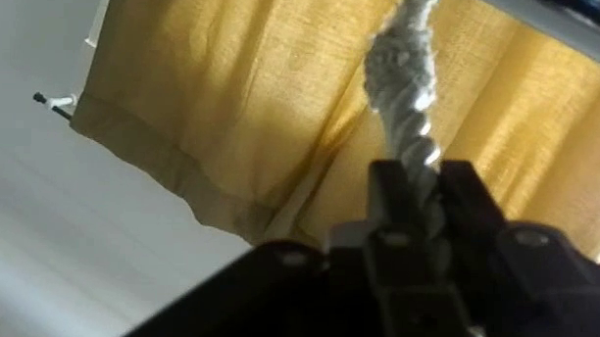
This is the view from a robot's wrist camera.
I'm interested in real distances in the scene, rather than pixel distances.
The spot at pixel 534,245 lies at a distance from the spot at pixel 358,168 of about 99 centimeters.
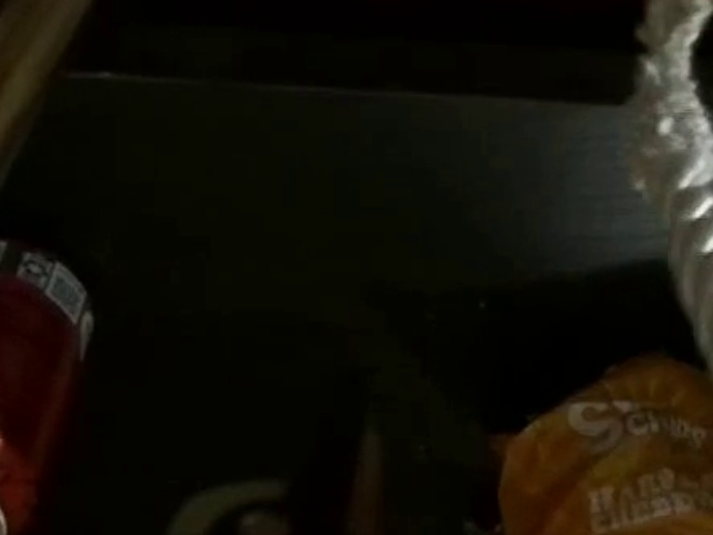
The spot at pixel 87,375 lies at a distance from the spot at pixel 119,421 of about 3 centimeters.
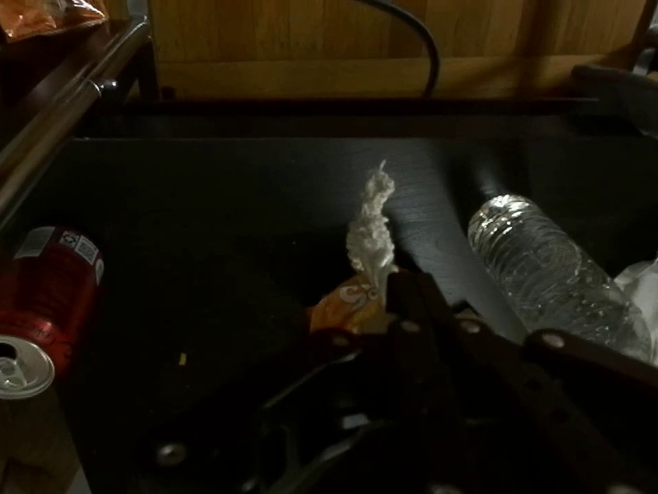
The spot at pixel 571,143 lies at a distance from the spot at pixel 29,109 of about 44 centimeters.
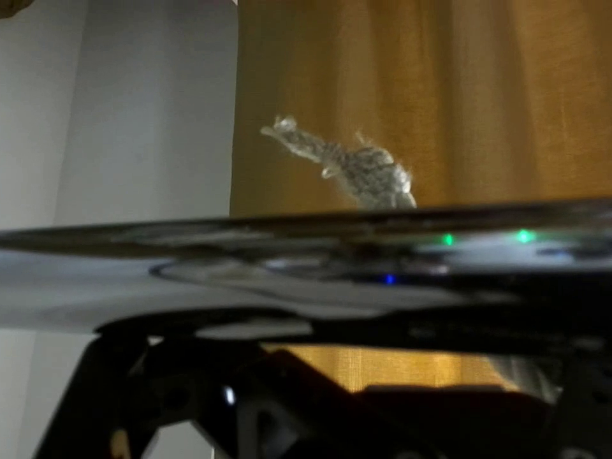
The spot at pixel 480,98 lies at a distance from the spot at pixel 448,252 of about 93 centimeters.
